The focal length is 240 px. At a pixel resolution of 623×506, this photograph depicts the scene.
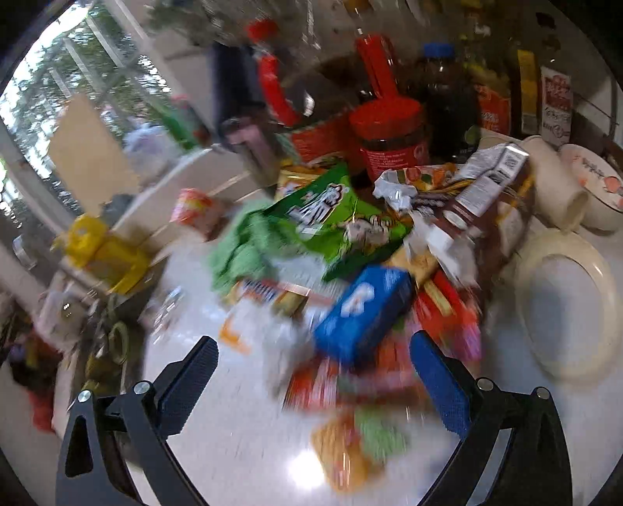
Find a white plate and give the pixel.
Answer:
[564, 304]

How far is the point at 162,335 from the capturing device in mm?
312

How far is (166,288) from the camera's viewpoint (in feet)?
1.22

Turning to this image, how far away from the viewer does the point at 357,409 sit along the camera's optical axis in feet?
0.52

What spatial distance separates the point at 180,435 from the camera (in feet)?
0.66

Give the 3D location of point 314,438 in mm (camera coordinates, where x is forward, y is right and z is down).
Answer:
(160, 1, 137)

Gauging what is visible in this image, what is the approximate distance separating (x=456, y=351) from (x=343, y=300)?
0.09 metres

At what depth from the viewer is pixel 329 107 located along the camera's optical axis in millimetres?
215

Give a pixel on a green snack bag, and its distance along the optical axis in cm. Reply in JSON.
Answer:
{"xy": [334, 217], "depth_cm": 21.8}

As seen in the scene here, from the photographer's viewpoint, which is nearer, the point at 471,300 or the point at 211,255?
the point at 471,300

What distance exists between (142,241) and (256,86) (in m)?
0.45

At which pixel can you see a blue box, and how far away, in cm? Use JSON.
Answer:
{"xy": [364, 313], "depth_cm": 15.9}

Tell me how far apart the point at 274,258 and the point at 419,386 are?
0.19 meters

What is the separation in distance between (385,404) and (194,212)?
37.6cm

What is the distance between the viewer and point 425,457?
0.396 feet

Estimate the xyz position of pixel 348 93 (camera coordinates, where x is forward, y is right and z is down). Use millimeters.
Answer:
(230, 41, -214)

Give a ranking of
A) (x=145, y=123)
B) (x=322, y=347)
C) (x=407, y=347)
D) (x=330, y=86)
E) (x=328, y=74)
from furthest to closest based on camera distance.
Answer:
1. (x=145, y=123)
2. (x=328, y=74)
3. (x=330, y=86)
4. (x=322, y=347)
5. (x=407, y=347)

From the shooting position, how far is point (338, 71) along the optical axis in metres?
0.24

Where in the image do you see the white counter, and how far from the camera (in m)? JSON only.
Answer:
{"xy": [241, 447], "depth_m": 0.176}

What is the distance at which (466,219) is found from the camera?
5.46 inches

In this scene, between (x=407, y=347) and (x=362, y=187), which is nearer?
(x=407, y=347)

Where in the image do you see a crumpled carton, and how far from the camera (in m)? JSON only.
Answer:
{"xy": [486, 182], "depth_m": 0.150}
